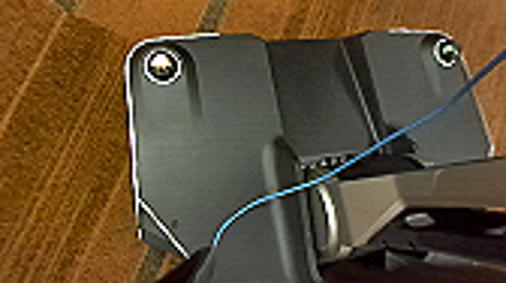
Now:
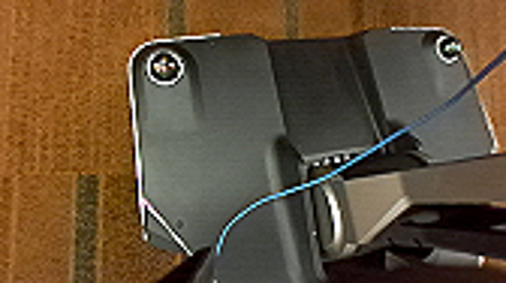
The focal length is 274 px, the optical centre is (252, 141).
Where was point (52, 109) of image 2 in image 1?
[89, 27]
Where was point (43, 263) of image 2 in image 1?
[19, 158]
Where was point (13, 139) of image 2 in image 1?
[44, 39]
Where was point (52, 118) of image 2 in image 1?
[86, 35]
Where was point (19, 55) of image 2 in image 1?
out of view
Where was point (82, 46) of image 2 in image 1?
out of view
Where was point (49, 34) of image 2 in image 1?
out of view
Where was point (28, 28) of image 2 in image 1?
out of view
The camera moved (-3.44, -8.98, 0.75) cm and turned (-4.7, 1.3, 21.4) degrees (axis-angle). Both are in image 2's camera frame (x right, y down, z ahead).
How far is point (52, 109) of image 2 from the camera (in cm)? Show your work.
In image 1: (89, 27)
Lens distortion: small
Corrected for the turn = (89, 27) rotated by (4.7, -1.3, -21.4) degrees = (40, 71)
Parallax in y = 71 - 109 = -38 px
Pixels from centre = 71 - 141 = -70 px
Depth = (focal length × move down - pixels from centre × move ahead) / parallax = (274 × (-8.98) - (-70) × 0.75) / (-38) = (-2460.52 - (-52.5)) / (-38) = -2408.02 / (-38) = 63.4 cm
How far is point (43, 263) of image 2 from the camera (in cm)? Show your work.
In image 1: (19, 158)
Lens distortion: small
Corrected for the turn = (19, 158) rotated by (4.7, -1.3, -21.4) degrees = (30, 221)
Parallax in y = 221 - 263 = -42 px
Pixels from centre = 221 - 141 = 80 px
Depth = (focal length × move down - pixels from centre × move ahead) / parallax = (274 × (-8.98) - 80 × 0.75) / (-42) = (-2460.52 - 60) / (-42) = -2520.52 / (-42) = 60.0 cm
